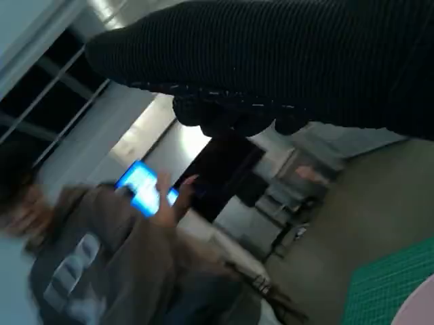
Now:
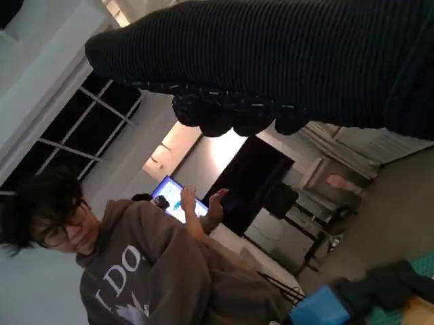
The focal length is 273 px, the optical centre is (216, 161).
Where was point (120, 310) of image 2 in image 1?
[74, 305]
